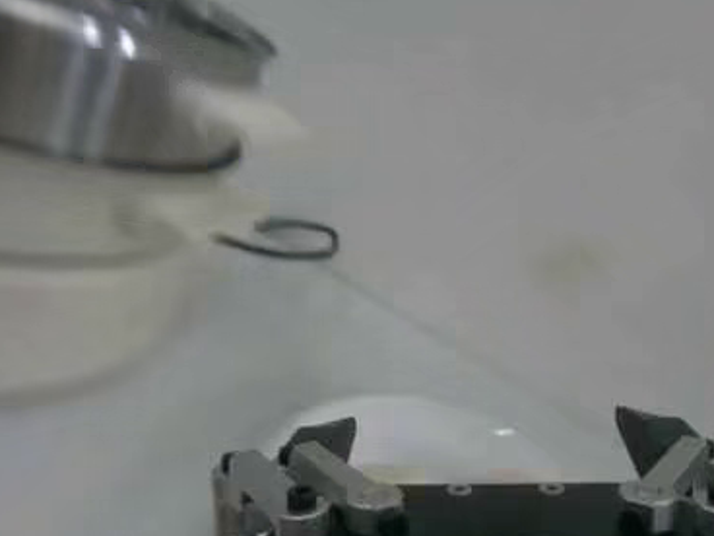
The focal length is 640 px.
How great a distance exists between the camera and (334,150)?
27.09 inches

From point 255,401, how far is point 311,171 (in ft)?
1.082

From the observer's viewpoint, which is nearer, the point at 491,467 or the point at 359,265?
the point at 491,467

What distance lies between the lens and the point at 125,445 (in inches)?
13.94

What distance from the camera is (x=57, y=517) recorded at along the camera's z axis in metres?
0.306

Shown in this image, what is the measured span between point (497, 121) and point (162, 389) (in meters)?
0.391

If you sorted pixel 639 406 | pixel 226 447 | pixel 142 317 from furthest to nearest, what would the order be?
pixel 639 406 → pixel 142 317 → pixel 226 447

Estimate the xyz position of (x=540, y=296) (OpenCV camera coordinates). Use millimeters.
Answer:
(183, 28, 619)

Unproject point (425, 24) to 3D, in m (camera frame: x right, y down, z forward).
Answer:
(0.068, -0.237, 0.624)

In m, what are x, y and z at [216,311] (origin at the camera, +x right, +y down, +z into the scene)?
(-0.100, 0.032, 0.489)

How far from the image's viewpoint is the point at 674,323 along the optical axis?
0.569m

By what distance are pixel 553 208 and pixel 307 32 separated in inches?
12.29

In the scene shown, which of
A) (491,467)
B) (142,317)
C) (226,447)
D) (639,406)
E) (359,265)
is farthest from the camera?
(359,265)

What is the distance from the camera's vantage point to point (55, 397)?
0.356 meters

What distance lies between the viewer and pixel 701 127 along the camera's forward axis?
534 mm

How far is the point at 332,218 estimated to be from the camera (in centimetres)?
70.1

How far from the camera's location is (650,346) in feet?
1.907

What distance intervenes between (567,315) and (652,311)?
0.082 meters

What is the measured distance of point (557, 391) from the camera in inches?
24.68

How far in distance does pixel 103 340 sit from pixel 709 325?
501 mm

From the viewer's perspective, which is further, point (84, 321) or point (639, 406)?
point (639, 406)

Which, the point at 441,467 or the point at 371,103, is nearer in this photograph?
the point at 441,467

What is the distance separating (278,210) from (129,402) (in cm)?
32.4
